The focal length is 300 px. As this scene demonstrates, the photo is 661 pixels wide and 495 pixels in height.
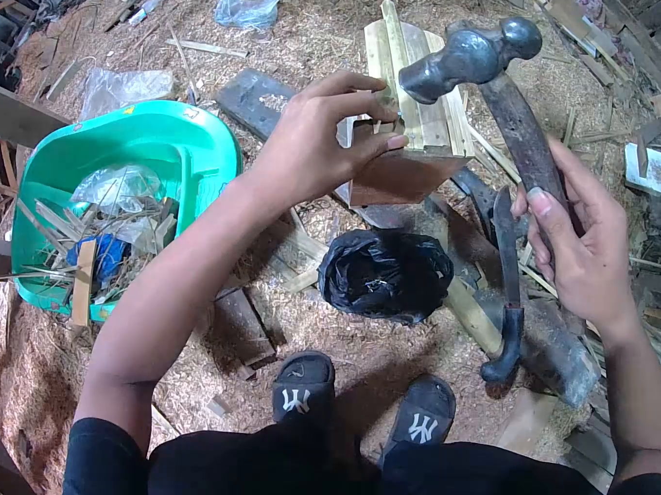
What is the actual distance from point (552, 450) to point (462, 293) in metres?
0.523

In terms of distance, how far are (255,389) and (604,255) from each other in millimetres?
618

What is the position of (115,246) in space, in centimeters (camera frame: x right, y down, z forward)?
(-42.0, -1.1, 47.4)

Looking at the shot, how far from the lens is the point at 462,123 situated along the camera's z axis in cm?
26.6

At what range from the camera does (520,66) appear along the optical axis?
0.633 m

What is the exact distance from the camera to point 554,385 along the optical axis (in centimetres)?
44.1

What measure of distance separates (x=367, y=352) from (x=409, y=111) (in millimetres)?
436

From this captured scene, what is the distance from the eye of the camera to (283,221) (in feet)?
1.820

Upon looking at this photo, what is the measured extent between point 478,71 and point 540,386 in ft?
2.097

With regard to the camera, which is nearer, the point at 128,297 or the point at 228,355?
the point at 128,297

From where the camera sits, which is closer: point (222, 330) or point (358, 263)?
point (358, 263)

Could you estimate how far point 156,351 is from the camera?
21.9 cm

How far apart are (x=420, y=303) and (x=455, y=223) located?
0.155 m

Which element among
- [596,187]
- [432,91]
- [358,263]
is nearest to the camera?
[596,187]

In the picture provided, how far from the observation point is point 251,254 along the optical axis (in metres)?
0.558

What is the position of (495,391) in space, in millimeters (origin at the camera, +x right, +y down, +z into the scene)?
(340, 294, 495)

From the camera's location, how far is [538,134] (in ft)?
0.486

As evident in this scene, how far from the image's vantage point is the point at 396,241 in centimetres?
48.2

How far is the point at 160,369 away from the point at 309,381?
0.341 meters

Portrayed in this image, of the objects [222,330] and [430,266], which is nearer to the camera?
[430,266]

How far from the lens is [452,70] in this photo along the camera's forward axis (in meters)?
0.158

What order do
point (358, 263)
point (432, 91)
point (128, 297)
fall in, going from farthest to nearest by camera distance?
point (358, 263), point (128, 297), point (432, 91)

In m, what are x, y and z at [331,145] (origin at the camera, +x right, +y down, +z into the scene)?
(0.000, -0.081, 0.227)
